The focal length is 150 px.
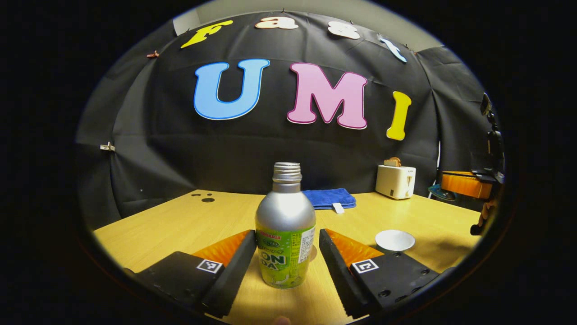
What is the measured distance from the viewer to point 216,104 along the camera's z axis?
1.613 ft

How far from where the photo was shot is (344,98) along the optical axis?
0.527 m

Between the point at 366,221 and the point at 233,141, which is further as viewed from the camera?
the point at 233,141

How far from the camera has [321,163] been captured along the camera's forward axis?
589 mm

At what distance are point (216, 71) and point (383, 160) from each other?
3.098 ft

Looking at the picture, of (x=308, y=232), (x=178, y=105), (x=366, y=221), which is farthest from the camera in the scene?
(x=178, y=105)

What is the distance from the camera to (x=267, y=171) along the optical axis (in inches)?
22.47

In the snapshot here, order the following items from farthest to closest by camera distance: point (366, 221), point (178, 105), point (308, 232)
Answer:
point (178, 105), point (366, 221), point (308, 232)

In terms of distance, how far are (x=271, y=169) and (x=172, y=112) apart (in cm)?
58.2

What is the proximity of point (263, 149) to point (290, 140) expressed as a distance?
0.371 ft

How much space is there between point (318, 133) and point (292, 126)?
0.112 metres

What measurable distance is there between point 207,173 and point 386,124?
902 millimetres

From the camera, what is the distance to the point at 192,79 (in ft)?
1.481

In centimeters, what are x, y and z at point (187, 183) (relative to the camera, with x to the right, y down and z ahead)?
(-49.3, 9.8, 57.4)

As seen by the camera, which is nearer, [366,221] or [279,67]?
[366,221]

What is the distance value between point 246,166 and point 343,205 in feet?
1.363

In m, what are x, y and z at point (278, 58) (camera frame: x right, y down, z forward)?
(-0.043, -0.536, 0.469)

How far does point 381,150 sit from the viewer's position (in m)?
0.618

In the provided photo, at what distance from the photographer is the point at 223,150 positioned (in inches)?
21.68

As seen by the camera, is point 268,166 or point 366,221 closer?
point 366,221

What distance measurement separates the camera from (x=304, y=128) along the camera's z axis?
546 mm

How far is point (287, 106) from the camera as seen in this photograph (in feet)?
1.704

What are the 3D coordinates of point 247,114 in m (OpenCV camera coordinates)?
(-0.161, -0.225, 0.521)
